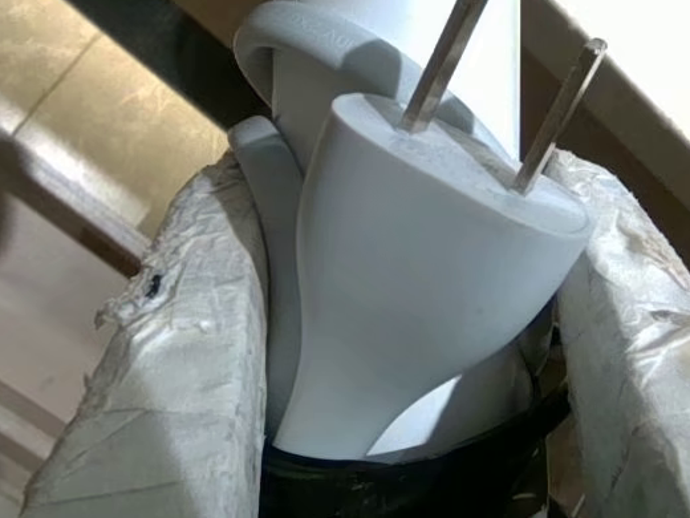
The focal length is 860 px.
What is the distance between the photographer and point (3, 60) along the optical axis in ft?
3.16

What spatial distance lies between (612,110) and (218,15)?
0.32 m

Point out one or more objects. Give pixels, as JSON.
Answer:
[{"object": "plug", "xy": [413, 280]}]

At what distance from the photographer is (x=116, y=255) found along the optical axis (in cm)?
79.0

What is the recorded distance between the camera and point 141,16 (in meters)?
0.83

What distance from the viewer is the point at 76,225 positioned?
776 mm

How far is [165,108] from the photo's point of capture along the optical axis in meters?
1.03

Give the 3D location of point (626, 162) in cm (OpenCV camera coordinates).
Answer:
(14.9, -5.1, 45.1)

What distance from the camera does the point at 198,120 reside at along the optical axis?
1051mm

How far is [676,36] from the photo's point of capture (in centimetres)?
37.4

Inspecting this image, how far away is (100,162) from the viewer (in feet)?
3.32

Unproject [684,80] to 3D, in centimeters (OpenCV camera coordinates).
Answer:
(15.0, -7.9, 37.7)
